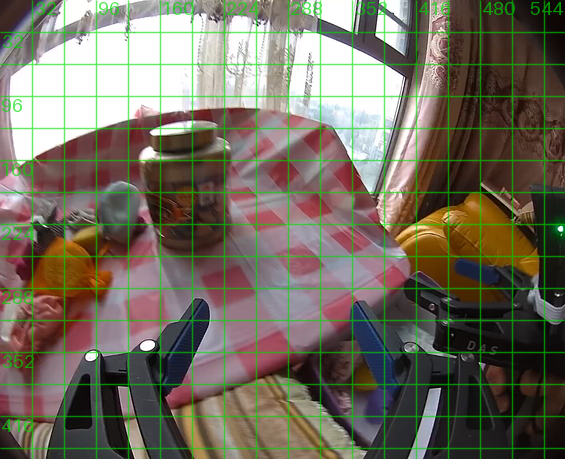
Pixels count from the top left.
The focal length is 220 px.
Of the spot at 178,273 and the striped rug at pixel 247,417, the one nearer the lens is the striped rug at pixel 247,417.
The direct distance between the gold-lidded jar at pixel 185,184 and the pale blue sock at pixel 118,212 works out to 148 millimetres.
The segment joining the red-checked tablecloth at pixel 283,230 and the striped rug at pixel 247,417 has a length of 290 millimetres.
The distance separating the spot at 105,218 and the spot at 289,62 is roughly 657 millimetres.
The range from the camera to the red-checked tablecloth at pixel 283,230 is 371 millimetres.
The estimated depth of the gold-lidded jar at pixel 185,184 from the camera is 244 millimetres.
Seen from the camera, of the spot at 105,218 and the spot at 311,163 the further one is the spot at 311,163.
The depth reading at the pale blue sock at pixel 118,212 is 279 millimetres.
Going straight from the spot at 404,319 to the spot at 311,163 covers 403 millimetres.
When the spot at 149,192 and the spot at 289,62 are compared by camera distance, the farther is the spot at 289,62.
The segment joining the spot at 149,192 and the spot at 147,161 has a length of 45 millimetres.
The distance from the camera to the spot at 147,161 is 223 millimetres.
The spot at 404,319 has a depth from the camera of 413 millimetres.
